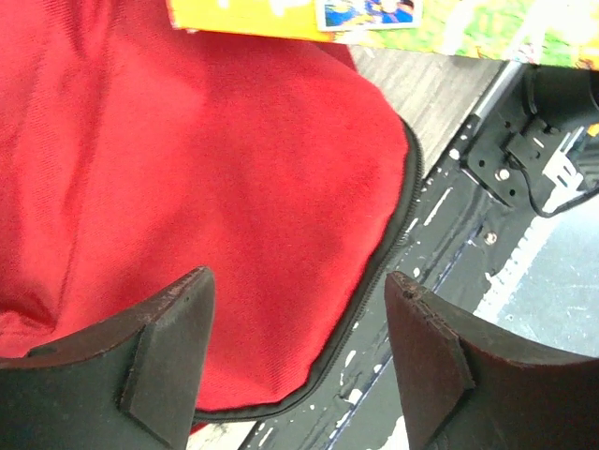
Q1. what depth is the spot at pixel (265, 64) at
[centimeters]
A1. 20.4

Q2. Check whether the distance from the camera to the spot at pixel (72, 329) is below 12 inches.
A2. yes

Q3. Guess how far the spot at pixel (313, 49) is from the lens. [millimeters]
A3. 201

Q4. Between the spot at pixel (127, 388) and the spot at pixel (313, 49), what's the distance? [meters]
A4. 0.177

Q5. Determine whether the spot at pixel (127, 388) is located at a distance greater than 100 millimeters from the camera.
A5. no

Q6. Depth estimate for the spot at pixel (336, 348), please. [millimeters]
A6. 197

